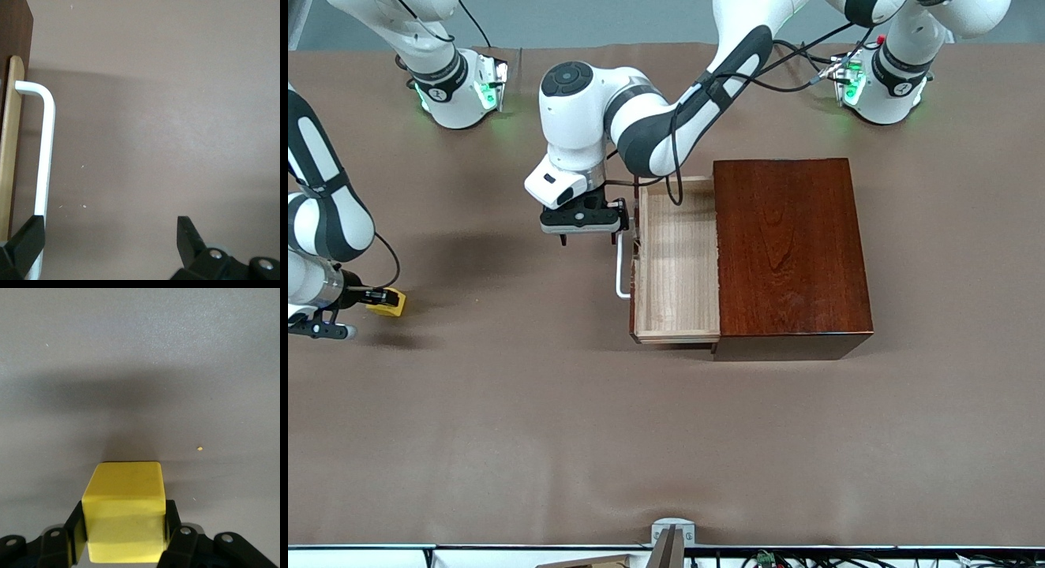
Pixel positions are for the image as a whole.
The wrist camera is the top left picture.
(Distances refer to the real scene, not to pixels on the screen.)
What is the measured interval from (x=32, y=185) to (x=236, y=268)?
27.5cm

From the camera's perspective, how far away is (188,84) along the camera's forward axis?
34.7 cm

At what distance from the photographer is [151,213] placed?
32.0 centimetres

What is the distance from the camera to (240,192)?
0.342 meters

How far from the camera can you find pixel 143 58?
1.121 ft

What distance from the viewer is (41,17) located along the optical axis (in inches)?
12.81

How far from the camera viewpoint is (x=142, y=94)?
0.336m

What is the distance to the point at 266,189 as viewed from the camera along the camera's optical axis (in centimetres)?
34.8

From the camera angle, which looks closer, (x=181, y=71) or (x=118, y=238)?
(x=118, y=238)

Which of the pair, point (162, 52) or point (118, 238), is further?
point (162, 52)

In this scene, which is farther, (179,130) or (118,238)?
(179,130)

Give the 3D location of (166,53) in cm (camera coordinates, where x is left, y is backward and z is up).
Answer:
(-3.9, -34.7, 13.2)

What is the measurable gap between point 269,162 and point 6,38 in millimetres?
366

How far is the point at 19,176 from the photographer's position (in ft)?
0.984

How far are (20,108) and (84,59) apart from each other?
0.181 meters

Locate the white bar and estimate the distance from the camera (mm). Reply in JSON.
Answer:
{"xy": [44, 157], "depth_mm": 161}

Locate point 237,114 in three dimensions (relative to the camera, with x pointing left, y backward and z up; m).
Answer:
(-0.148, -0.353, 0.039)

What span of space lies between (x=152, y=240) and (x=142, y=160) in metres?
0.114
